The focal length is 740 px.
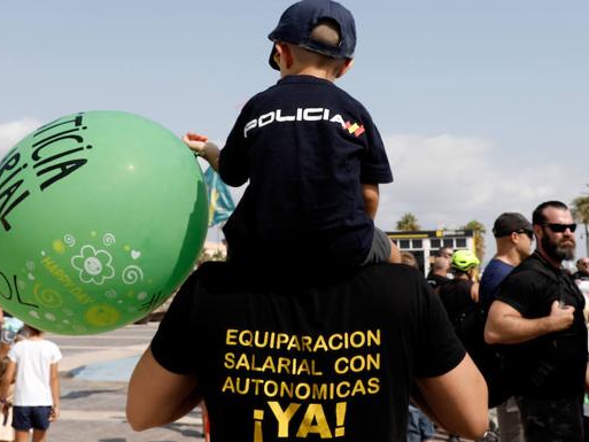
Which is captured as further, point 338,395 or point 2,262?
point 2,262

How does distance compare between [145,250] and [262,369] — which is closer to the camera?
[262,369]

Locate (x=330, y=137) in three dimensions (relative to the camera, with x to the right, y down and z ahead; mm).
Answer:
(81, -190, 1678)

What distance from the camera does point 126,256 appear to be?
6.60 ft

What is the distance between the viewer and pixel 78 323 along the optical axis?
215 cm

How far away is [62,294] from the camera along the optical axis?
2.04 metres

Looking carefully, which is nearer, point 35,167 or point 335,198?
point 335,198

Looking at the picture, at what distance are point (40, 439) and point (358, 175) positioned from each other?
622cm

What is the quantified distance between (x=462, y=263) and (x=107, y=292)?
618 centimetres

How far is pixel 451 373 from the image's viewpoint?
1.73m

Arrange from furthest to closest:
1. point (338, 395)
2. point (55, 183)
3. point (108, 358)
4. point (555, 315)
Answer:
point (108, 358) > point (555, 315) > point (55, 183) > point (338, 395)

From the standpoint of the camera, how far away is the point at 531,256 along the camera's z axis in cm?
457

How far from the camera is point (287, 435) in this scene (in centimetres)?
163

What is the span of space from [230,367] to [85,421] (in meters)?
8.90

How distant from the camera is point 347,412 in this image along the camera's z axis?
165 centimetres

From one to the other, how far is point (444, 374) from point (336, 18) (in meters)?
0.89

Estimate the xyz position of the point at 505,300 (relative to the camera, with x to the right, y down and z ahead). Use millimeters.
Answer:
(1262, 473, 4403)

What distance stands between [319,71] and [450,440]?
7253mm

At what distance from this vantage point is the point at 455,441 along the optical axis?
8.23 meters

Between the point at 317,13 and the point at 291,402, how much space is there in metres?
0.92

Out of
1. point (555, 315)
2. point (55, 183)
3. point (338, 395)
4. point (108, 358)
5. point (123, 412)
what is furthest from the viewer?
point (108, 358)

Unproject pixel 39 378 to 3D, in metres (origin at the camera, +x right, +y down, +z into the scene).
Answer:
(-2.38, 1.47, 6.97)

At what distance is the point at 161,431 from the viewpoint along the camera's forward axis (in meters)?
9.19
